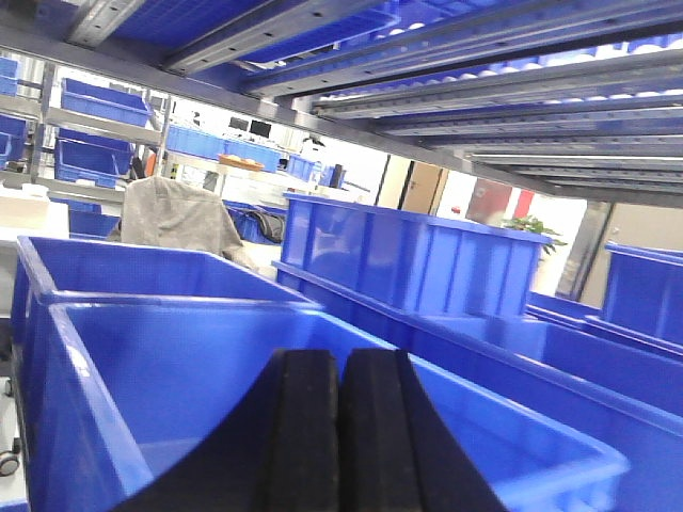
the open blue crate at x=159, y=373 or the taller ribbed crate at x=417, y=257 in front:
the open blue crate
sensor-to-point x=174, y=420 distance:
59.4 centimetres
distance from camera to point x=367, y=120:
114.0 centimetres
